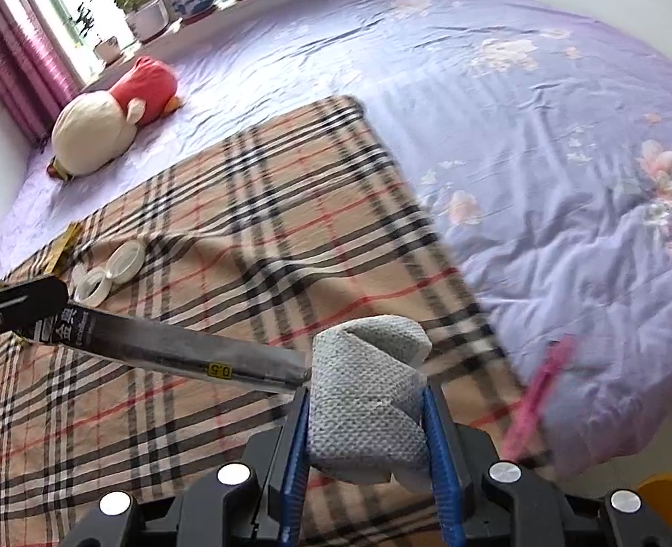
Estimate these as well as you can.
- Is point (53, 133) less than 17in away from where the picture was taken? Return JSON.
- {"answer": false}
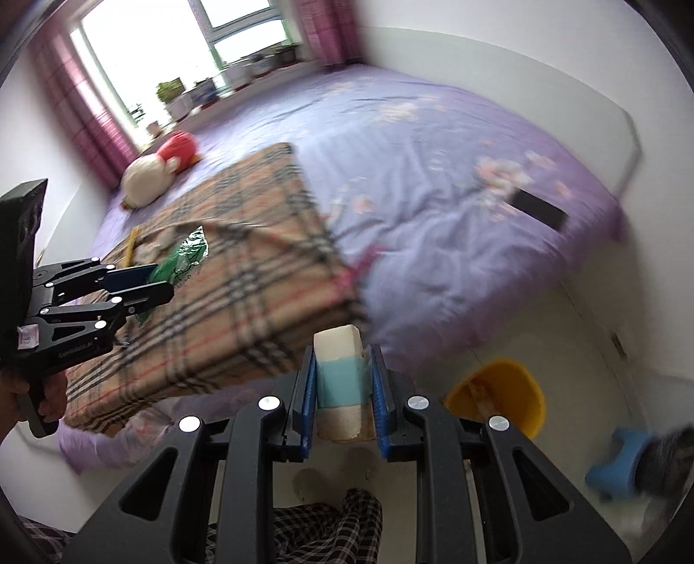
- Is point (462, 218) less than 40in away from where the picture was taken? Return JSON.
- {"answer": true}
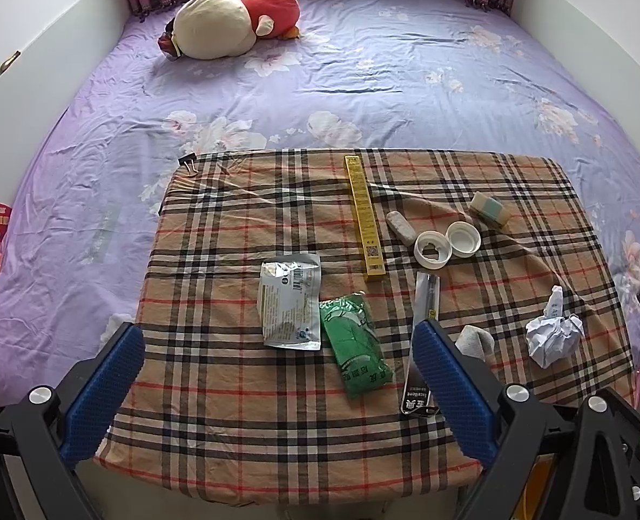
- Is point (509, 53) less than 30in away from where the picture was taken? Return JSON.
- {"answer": false}
